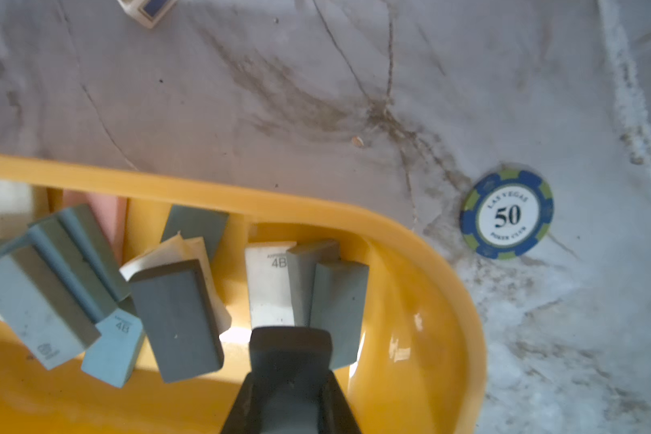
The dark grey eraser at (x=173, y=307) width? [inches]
1.0
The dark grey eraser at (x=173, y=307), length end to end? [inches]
1.8
